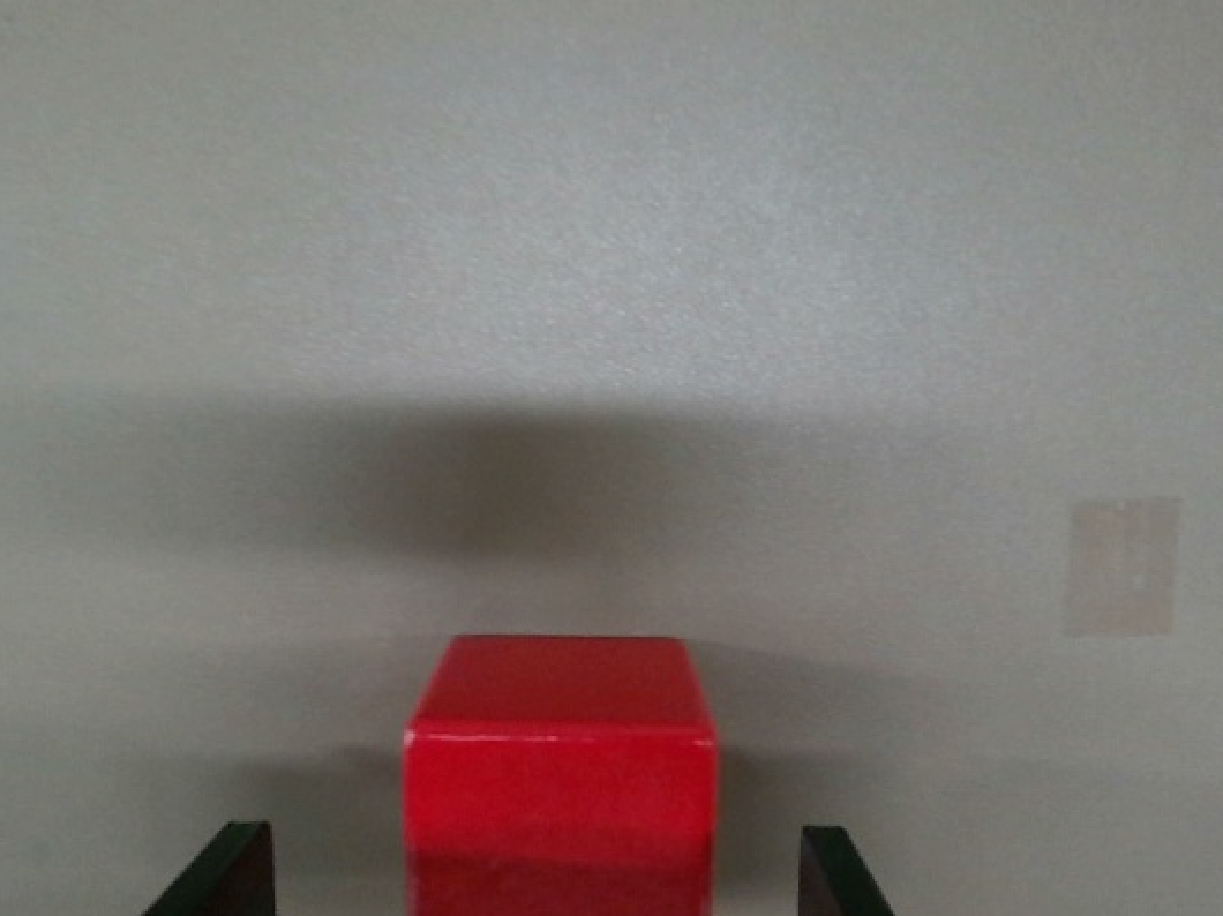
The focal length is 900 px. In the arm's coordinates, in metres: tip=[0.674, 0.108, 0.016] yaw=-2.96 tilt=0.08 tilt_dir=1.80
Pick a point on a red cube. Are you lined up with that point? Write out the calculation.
Red cube: pixel (559, 834)
Where the gripper would land: (539, 846)
Offset right in the picture: about 0.004 m
Offset up in the picture: about 0.012 m
Picture right, in the arm's axes = (cos(yaw), sin(yaw)) = (cos(-2.96), sin(-2.96)) = (-0.984, -0.181)
Picture up, in the arm's axes = (-sin(yaw), cos(yaw)) = (0.181, -0.984)
Move = offset right * picture right + offset up * picture up = 0.004 * (-0.984, -0.181) + 0.012 * (0.181, -0.984) = (-0.002, -0.013) m
New position = tip + move = (0.674, 0.108) + (-0.002, -0.013) = (0.672, 0.095) m
Length of the move = sqrt((-0.002)^2 + (-0.013)^2) = 0.013 m
Lined up (within 0.02 m)? 0.013 < 0.02, so yes
